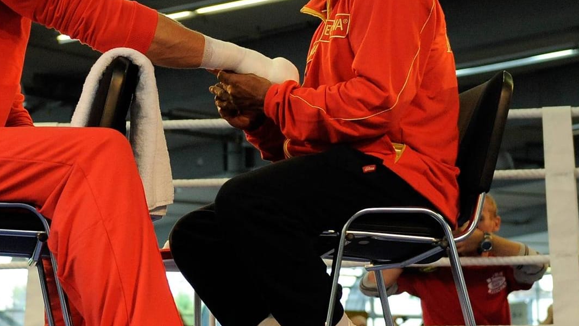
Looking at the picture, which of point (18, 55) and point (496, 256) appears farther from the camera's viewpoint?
point (496, 256)

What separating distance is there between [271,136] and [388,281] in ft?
4.01

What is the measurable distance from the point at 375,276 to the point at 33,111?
9663 mm

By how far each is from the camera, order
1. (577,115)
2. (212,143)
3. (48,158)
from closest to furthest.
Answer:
(48,158)
(577,115)
(212,143)

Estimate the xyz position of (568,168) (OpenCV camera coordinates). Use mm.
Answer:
(708, 13, 2705)

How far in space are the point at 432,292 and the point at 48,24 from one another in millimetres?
1976

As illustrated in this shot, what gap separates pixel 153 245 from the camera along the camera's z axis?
150 cm

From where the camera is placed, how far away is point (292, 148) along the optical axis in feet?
6.58

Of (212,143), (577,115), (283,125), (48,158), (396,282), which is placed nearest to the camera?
(48,158)

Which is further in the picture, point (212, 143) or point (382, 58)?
point (212, 143)

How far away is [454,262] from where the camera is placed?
5.77 feet

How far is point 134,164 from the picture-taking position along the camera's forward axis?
156 centimetres

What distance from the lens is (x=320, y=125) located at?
70.5 inches

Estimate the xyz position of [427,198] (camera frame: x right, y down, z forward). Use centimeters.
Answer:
(24, 6, 181)

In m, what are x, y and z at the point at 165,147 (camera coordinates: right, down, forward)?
(-0.22, -0.03, 1.80)

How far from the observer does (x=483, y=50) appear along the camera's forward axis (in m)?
9.04

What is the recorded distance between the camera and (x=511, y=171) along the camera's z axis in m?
2.85

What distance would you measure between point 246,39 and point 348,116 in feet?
27.6

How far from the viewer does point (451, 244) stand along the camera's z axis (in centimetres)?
174

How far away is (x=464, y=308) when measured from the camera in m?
1.84

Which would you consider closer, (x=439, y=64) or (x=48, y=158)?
(x=48, y=158)

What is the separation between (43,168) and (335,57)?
64cm

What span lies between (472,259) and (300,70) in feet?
21.2
